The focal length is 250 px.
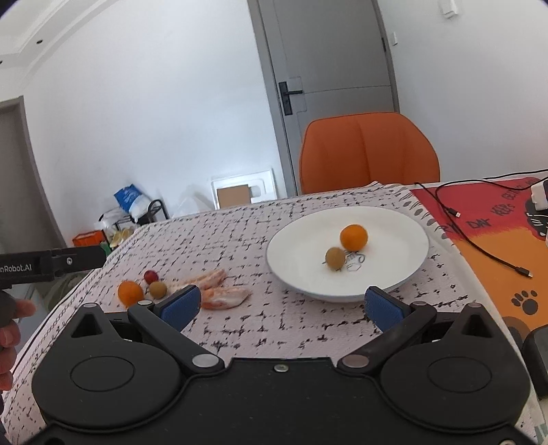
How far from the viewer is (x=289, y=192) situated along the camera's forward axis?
1829 millimetres

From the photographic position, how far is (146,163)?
1.817m

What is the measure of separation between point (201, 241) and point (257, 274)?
0.175 meters

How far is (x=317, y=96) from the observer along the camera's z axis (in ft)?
5.025

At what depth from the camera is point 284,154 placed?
5.632 ft

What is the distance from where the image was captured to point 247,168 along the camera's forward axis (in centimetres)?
178.9

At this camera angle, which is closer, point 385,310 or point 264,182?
point 385,310

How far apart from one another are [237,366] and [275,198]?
178.9 cm

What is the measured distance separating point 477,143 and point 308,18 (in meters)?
1.322

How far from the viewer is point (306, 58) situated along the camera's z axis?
1.419 m

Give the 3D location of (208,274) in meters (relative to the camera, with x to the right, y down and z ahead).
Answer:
(-0.100, 0.066, 0.337)

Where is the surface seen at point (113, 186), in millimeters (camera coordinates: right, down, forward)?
(-1495, -356, 1908)

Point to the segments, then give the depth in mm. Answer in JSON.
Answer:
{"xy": [224, 296], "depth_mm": 289}

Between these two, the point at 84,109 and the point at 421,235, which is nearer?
the point at 421,235

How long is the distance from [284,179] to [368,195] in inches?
52.12

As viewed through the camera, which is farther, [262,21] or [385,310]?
[262,21]

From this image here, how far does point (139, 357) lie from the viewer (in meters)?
0.051

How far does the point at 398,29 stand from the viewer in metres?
1.079
